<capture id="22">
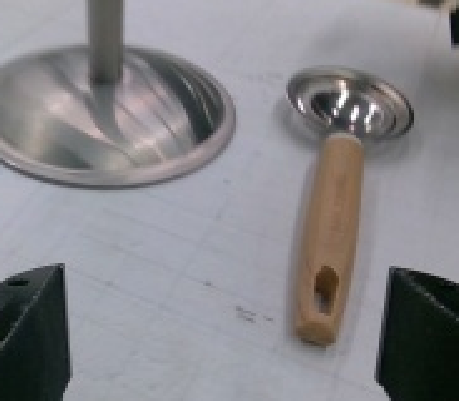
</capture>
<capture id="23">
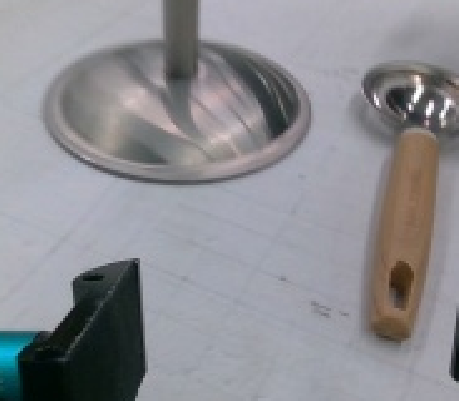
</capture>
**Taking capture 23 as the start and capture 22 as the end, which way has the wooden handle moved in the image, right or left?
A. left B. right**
A

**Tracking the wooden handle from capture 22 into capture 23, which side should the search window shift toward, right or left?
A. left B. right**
B

